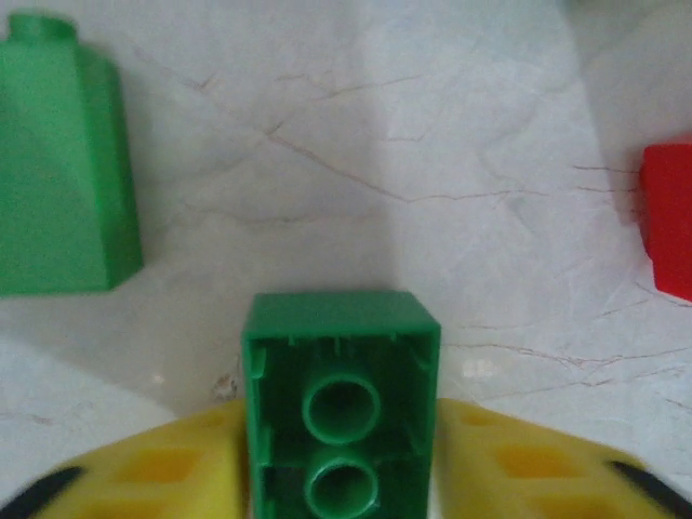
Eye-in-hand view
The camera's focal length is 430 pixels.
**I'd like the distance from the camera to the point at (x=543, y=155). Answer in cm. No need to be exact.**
9

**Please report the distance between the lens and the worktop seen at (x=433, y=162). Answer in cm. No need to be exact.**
8

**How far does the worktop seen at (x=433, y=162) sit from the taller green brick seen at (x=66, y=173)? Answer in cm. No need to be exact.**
6

